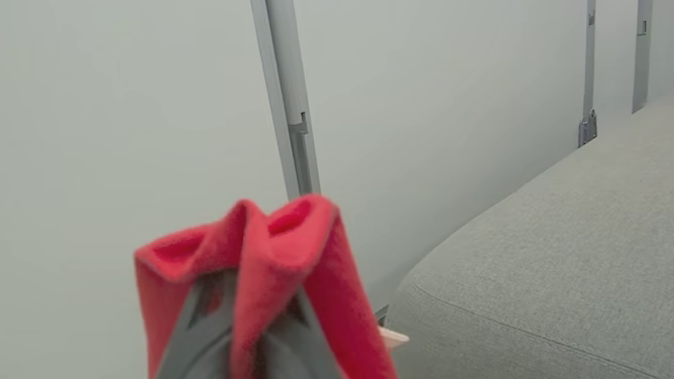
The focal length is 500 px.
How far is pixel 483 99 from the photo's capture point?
1129 mm

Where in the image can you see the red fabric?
(268, 240)

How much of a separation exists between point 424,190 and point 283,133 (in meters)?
0.394

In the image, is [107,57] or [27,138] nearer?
[27,138]

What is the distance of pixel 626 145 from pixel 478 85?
1.213ft

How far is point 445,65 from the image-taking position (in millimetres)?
1006

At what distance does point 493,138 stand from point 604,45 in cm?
57.2

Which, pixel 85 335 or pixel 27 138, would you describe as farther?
pixel 85 335

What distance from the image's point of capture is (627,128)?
0.901 meters

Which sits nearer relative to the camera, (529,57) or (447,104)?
(447,104)

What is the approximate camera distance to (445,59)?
3.294 ft

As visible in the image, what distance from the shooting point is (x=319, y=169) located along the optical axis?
79.6 cm

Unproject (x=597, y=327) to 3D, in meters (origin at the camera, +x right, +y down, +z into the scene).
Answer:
(0.221, 0.118, 0.451)

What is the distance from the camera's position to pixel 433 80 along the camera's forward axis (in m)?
0.985

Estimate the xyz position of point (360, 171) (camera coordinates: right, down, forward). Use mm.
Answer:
(38, -30, 872)

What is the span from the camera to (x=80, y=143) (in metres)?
0.504

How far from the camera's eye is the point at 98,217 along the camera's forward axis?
0.528 m

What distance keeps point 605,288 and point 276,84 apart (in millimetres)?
463
